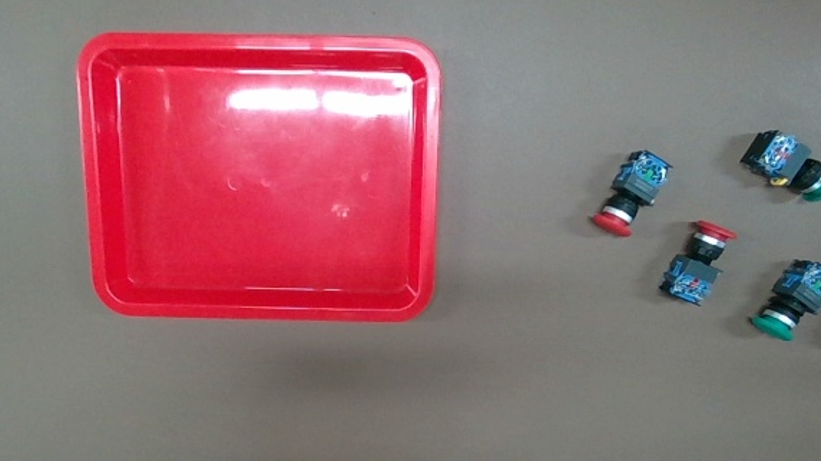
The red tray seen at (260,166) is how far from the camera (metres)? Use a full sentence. The red tray seen at (260,166) appears at a camera distance of 0.544 metres.
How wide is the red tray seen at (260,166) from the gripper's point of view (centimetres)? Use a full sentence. Edge to edge, the red tray seen at (260,166) spans 33.1 centimetres.
